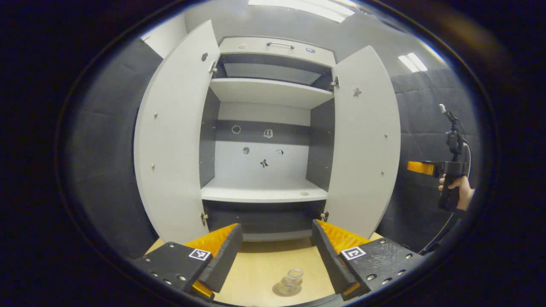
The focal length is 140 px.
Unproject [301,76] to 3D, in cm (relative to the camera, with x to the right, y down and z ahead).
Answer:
(15.0, -46.9, 58.5)

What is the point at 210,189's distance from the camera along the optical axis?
48.5 cm

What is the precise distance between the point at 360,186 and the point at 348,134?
0.196m

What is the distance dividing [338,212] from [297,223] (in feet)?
0.825

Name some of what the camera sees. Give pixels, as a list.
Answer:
- worktop (259, 268)
- bottle (292, 279)

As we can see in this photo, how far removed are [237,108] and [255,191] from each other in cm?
48.2

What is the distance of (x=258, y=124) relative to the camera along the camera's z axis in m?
0.694

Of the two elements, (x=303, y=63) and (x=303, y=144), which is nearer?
(x=303, y=63)

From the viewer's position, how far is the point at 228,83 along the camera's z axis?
0.422m

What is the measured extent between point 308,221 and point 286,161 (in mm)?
384

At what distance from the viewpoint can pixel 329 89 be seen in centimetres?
48.7

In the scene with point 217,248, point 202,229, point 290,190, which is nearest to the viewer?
point 217,248

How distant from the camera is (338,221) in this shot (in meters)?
0.389

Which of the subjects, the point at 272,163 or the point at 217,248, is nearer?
the point at 217,248

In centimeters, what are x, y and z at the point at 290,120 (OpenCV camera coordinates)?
(9.8, -21.8, 71.7)

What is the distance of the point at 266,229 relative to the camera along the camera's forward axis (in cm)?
53.3

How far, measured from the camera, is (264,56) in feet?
1.380

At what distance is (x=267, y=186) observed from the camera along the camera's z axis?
585 millimetres
